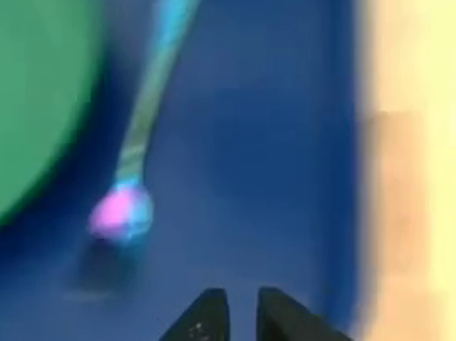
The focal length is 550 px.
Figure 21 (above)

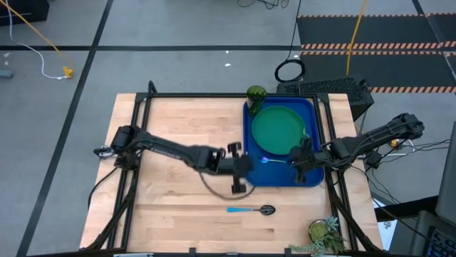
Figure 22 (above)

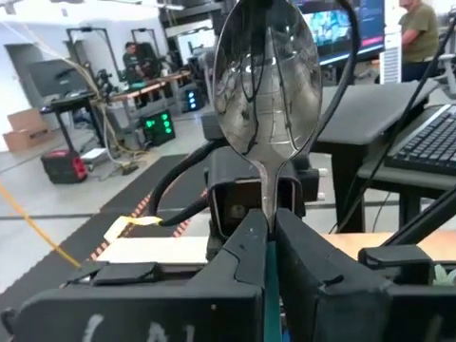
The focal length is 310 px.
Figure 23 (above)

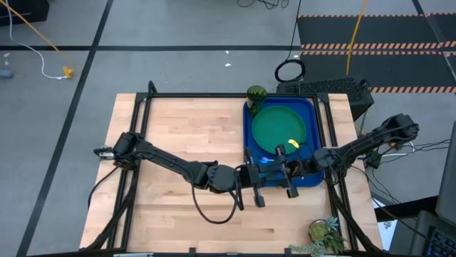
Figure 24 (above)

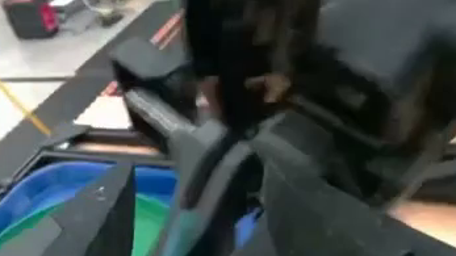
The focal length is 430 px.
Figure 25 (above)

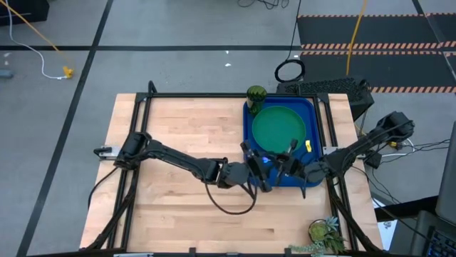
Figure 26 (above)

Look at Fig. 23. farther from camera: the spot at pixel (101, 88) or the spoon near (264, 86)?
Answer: spot at pixel (101, 88)
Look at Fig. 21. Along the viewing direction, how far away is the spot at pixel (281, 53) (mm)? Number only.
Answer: 321
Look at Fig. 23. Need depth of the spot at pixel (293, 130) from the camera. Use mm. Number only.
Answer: 108
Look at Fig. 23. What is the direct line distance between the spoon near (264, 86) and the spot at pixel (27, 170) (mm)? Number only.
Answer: 5797
